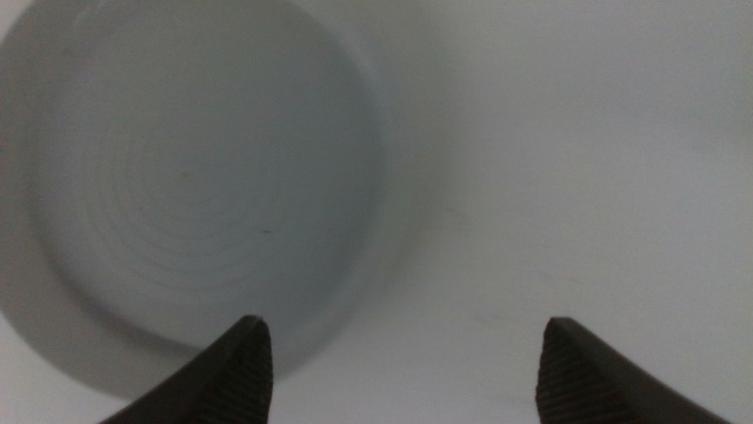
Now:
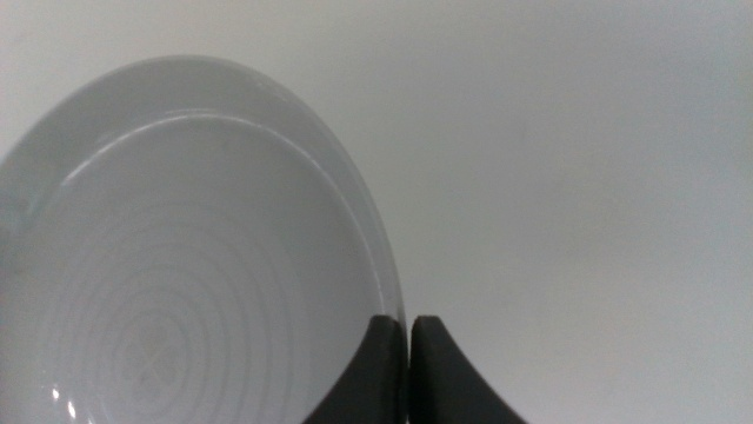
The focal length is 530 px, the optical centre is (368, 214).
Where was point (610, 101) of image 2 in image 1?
[577, 197]
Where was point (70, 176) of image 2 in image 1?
out of view
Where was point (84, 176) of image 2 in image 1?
out of view
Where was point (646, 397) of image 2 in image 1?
out of view
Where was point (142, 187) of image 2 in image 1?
out of view
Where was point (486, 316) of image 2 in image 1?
out of view
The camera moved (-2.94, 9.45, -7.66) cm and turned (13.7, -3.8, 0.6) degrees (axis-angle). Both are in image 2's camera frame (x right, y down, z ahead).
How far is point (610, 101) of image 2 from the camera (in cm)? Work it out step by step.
In image 1: (577, 197)
Lens distortion: small
Without the rotation = (577, 197) rotated by (-13.7, 3.8, -0.6) degrees = (624, 324)
Shift in y = 324 - 101 = 223 px
Pixels from centre = 324 - 214 = 110 px
Depth = (focal length * move down - pixels from centre * move ahead) / shift = (530 * 9.45 - 110 * (-7.66)) / 223 = (5008.5 - (-842.6)) / 223 = 5851.1 / 223 = 26.2 cm
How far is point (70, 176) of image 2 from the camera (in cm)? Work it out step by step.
In image 1: out of view, so can't triangulate
Estimated depth ~ 18.6 cm
